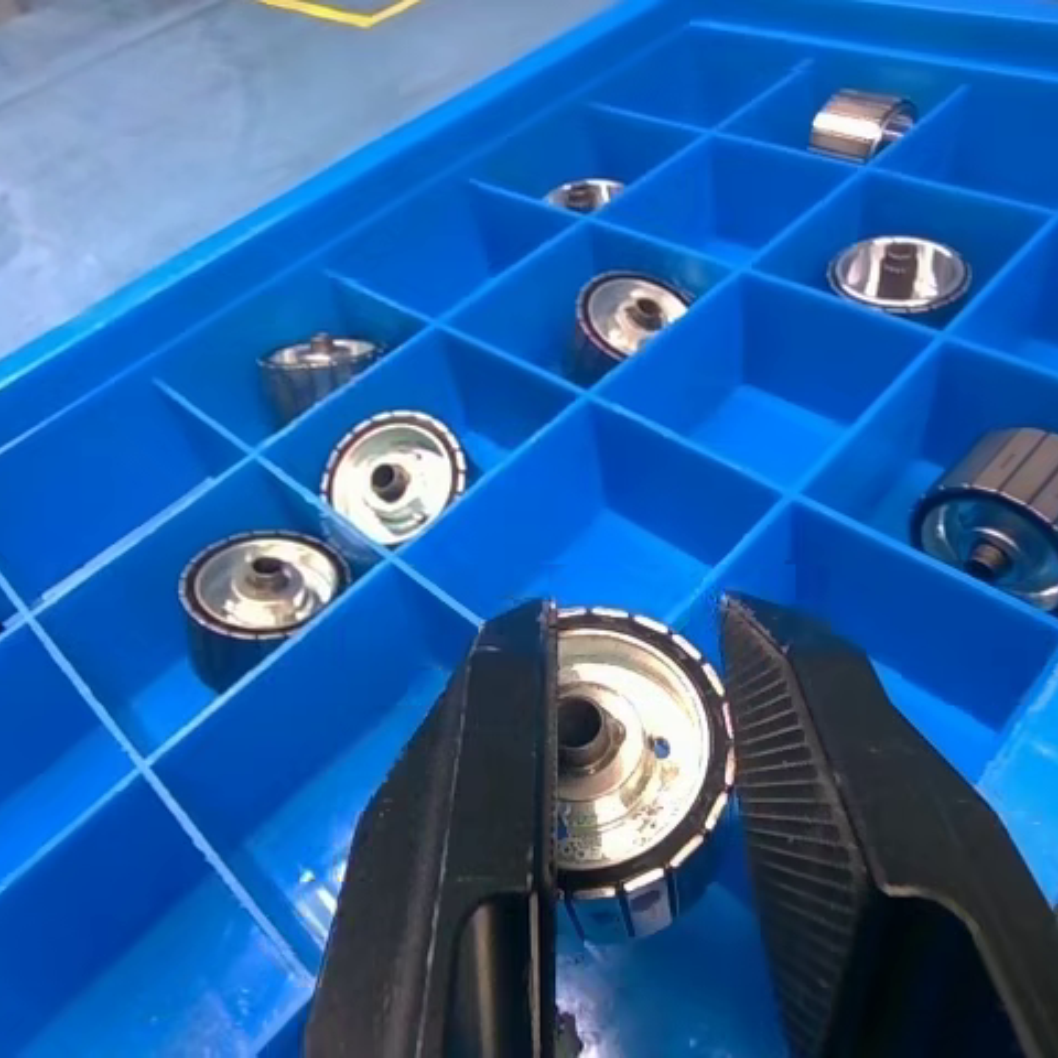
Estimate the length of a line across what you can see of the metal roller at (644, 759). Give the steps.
Physical span ≈ 3.5 cm
Opposite edges: (644, 618), (644, 933)
Span in the image = 933 - 618 = 315 px
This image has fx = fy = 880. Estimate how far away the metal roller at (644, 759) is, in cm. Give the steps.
Depth = focal length * physical span / span in the image = 880 * 3.5 / 315 = 9.8 cm
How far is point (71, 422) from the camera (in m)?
0.20
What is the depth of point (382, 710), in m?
0.18
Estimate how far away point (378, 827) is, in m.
0.07
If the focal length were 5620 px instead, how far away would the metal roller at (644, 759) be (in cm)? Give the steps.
Depth = focal length * physical span / span in the image = 5620 * 3.5 / 315 = 62.4 cm
